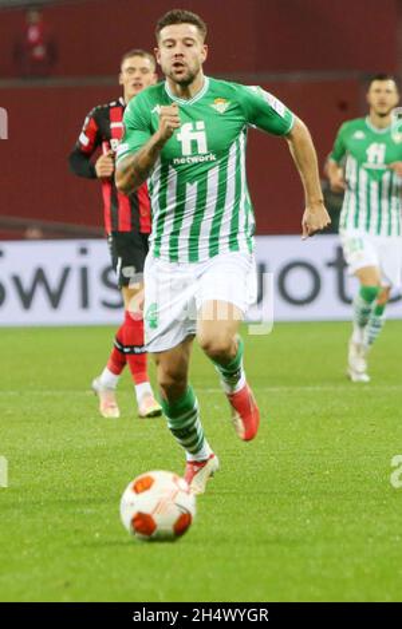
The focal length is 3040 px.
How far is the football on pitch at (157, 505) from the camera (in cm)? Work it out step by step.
Edge pixels: (119, 505), (195, 505)
Actual size ≈ 28.0 cm
Size in the image = 195 - 119 = 76 px
Distance from the camera = focal length × actual size / size in the image = 3040 × 28.0 / 76 = 1120.0 cm
